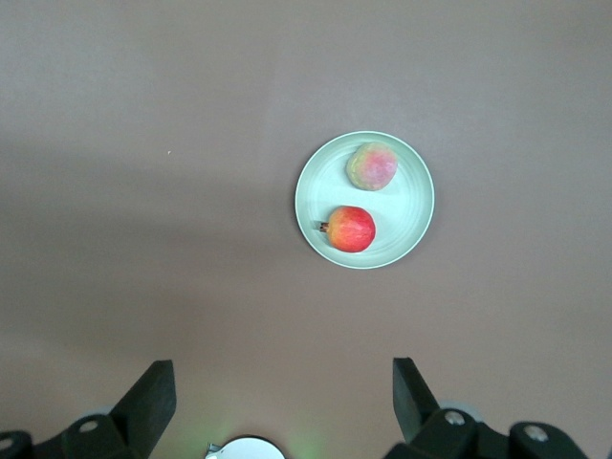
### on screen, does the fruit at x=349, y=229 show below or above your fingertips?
Above.

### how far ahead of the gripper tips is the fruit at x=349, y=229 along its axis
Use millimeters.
Around 409 millimeters.

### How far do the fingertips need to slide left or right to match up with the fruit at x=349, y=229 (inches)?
3.1 inches to the right.

